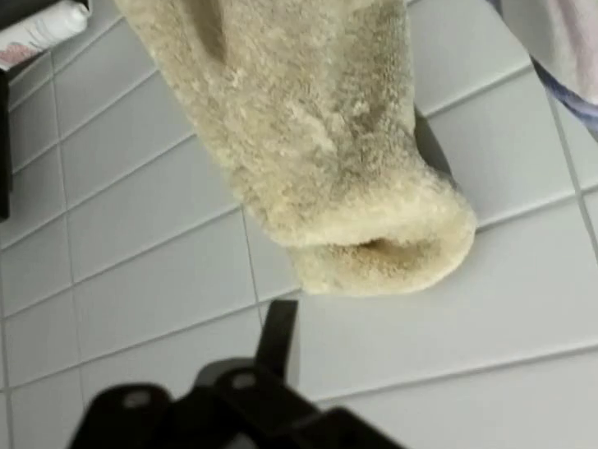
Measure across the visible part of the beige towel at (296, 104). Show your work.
Physical size ≈ 12.1 cm
Endpoints: (213, 157), (408, 34)
Size in the image = sqrt((408 - 213)^2 + (157 - 34)^2) = 231 px
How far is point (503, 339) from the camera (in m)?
0.314
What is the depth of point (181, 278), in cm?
46.0
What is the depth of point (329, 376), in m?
0.377
